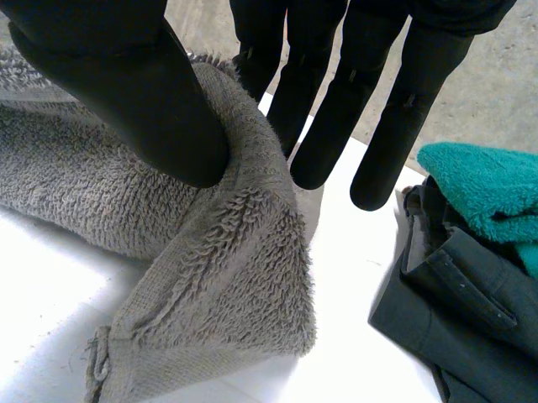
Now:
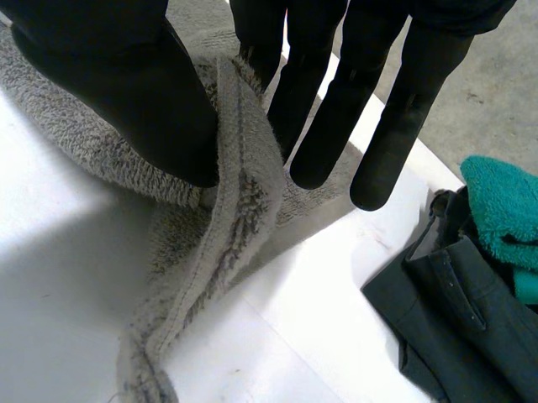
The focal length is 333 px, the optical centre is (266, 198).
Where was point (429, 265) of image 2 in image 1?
[430, 271]
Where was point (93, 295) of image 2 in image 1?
out of view
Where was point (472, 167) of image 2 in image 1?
[429, 156]
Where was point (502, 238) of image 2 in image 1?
[492, 217]
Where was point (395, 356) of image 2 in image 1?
[433, 388]
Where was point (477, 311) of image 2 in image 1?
[500, 307]
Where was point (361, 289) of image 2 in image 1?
[369, 320]
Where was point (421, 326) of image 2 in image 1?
[448, 342]
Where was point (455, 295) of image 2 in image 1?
[470, 295]
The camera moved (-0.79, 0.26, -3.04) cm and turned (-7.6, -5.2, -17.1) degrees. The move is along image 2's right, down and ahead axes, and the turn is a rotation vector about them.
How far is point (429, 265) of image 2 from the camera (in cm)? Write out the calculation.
Match in image 1: (430, 271)
Lens distortion: small
Without the rotation = (430, 271) rotated by (7.6, 5.2, 17.1) degrees = (440, 279)
Parallax in y = 279 - 265 = 14 px
Pixels from centre = 279 - 198 = 81 px
Depth = (focal length * move down - pixels from centre * move ahead) / parallax = (333 * 0.26 - 81 * (-3.04)) / 14 = (86.58 - (-246.24)) / 14 = 332.82 / 14 = 23.8 cm
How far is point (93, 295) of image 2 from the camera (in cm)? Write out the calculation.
Match in image 1: out of view, so can't triangulate
Estimated depth ≈ 14.3 cm
